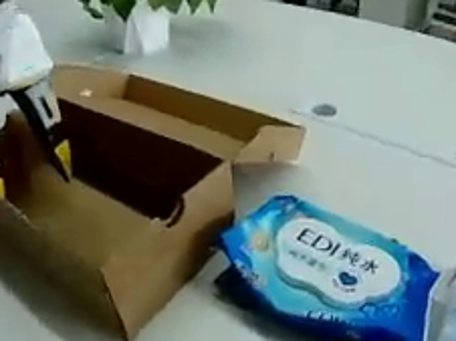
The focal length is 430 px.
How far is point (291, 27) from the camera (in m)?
1.01
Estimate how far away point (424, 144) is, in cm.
57.5
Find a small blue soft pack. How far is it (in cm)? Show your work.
Pixel: (319, 271)
Edge pixels: (226, 231), (426, 318)
Size in the image = sqrt((426 - 226)^2 + (318 - 231)^2) = 218 px
Physical size ≈ 17.4 cm
Distance = focal length * physical size / size in the image = 430 * 17.4 / 218 = 34.3 cm
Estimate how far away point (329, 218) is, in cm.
38.6
